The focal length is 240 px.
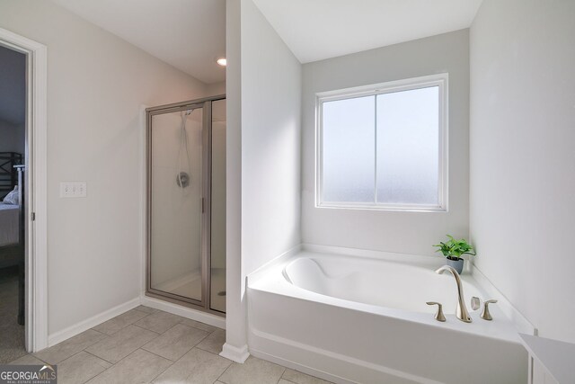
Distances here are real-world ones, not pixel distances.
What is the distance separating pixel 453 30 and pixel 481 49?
43 centimetres

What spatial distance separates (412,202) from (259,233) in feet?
4.79

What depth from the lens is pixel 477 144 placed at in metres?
1.85

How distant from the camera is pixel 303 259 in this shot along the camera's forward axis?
89.9 inches

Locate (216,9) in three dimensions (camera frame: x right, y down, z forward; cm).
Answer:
(-54, -141, 188)

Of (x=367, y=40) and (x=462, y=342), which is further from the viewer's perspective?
(x=367, y=40)

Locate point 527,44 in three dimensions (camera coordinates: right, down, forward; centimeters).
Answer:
(116, -71, 118)

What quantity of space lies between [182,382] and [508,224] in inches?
81.8

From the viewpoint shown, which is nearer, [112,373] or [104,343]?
[112,373]

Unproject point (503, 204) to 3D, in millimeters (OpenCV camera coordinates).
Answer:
(1269, 74, 1435)

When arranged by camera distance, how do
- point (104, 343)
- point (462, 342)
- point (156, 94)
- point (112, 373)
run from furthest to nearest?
1. point (156, 94)
2. point (104, 343)
3. point (112, 373)
4. point (462, 342)

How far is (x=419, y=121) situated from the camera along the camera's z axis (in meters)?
2.25

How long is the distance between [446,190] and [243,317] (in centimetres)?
196

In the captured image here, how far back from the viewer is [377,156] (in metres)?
2.40

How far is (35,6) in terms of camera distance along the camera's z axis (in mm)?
1682

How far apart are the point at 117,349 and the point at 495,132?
115 inches

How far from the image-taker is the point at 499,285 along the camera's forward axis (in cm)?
148

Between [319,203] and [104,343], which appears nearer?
[104,343]

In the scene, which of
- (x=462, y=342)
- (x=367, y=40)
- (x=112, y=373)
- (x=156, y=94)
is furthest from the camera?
(x=156, y=94)

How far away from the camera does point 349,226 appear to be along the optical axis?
2426 millimetres

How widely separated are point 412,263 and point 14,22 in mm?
3419

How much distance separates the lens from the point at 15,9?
1585 mm

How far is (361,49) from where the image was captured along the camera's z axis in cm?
233
